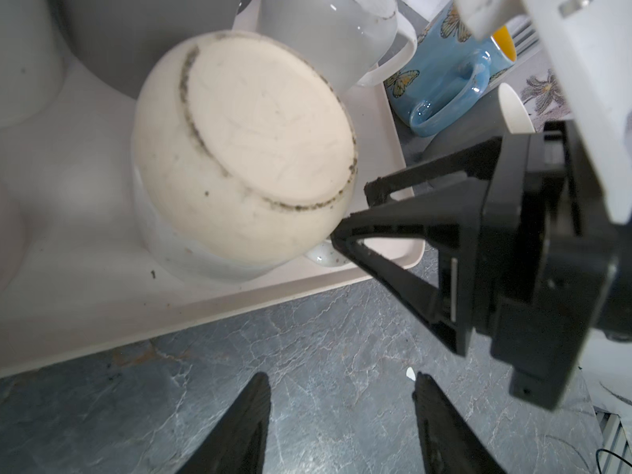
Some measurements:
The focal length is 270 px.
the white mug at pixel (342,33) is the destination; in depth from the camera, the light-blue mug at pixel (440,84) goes closer
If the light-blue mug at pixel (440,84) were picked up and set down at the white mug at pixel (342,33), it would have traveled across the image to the left.
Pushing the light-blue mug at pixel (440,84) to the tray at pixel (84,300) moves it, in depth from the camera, closer
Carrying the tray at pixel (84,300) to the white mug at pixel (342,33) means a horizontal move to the right in the frame.
